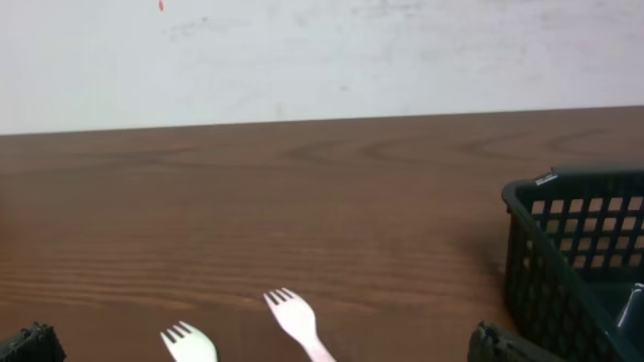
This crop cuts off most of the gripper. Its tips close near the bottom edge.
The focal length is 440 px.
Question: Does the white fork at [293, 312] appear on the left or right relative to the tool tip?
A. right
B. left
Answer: A.

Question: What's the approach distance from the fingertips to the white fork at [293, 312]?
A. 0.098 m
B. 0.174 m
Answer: B.

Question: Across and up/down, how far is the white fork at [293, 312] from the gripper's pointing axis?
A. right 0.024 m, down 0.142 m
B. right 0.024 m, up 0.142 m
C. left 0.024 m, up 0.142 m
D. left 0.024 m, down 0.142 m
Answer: A.

